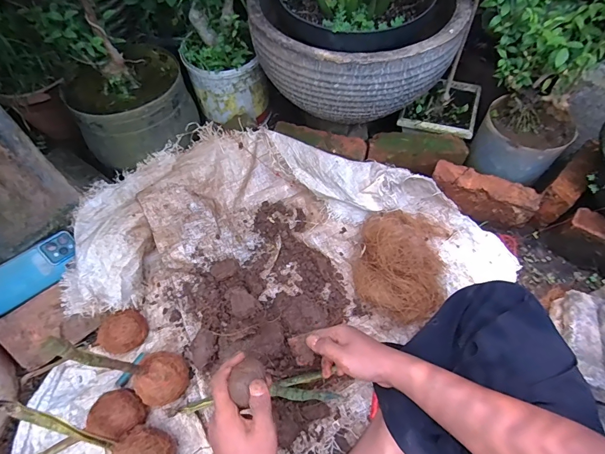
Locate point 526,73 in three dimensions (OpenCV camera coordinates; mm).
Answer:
(397, -273, 654)

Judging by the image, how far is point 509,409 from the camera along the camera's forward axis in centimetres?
38.4

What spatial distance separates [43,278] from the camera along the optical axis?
0.662 meters

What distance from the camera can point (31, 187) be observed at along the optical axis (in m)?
0.608

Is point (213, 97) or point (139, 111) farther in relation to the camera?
point (213, 97)

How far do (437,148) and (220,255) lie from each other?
481 mm

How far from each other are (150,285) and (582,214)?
0.803 meters

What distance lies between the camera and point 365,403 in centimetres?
59.6

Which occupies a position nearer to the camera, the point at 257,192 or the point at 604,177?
the point at 604,177

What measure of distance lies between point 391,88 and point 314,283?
36.9 cm

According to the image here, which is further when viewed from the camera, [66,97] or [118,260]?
[66,97]

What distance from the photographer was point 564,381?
43.1 centimetres

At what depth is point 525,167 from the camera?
0.693 metres

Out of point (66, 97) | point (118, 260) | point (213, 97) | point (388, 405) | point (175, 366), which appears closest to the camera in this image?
point (388, 405)

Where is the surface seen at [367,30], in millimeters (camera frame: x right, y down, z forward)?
(103, -312, 585)

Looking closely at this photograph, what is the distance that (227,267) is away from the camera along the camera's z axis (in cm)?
68.8

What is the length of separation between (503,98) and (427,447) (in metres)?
0.637

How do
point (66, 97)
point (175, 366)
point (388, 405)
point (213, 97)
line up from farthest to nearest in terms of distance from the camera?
point (213, 97) > point (66, 97) > point (175, 366) > point (388, 405)

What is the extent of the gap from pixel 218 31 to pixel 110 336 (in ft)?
2.005

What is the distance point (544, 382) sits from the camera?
0.427 meters

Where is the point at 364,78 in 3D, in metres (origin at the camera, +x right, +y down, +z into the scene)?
(0.097, -0.233, 0.582)

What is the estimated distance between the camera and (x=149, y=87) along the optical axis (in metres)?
0.753

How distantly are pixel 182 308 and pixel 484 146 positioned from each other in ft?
2.146
